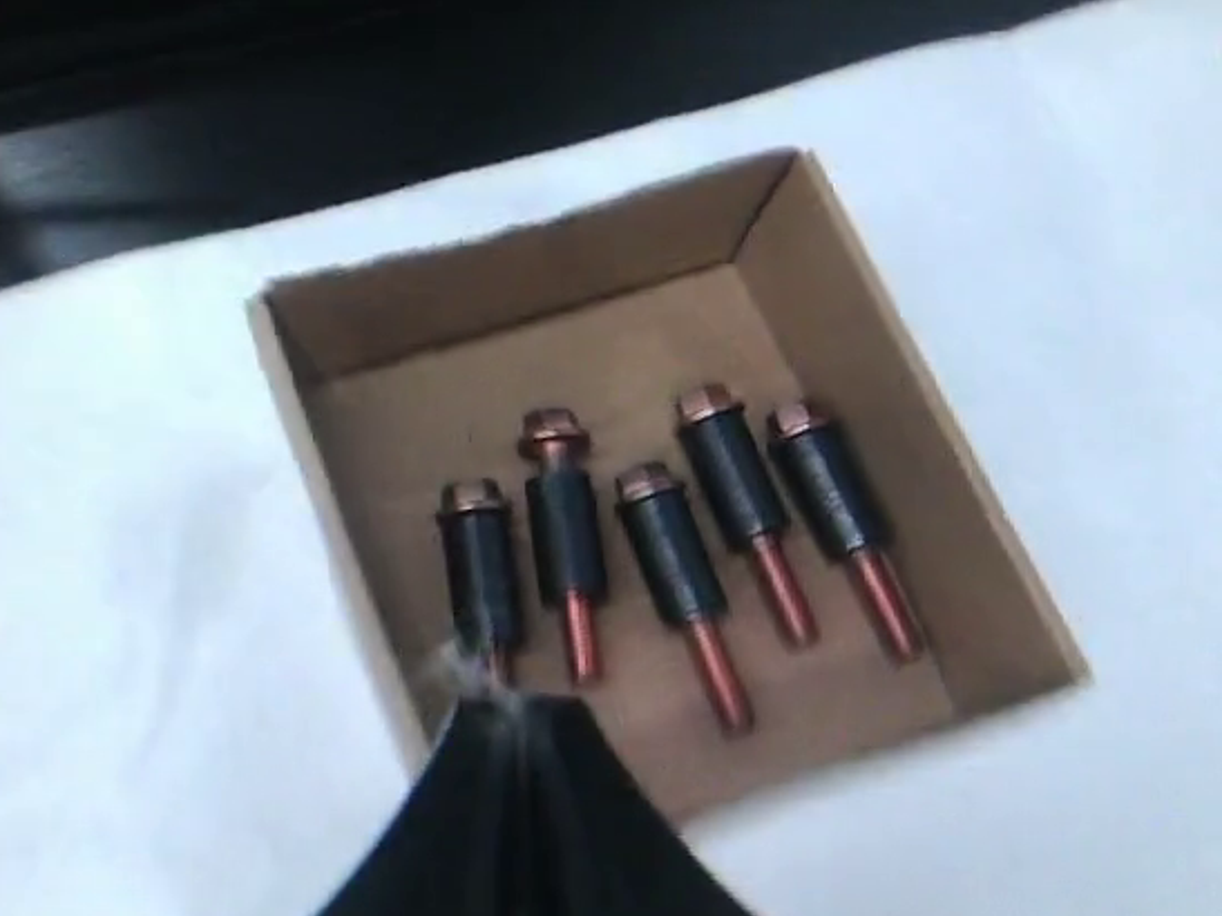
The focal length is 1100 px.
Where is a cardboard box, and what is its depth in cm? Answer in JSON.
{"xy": [727, 273], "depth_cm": 30.0}
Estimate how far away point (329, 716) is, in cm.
25.7
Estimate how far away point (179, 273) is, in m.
0.283
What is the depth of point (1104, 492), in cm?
29.5
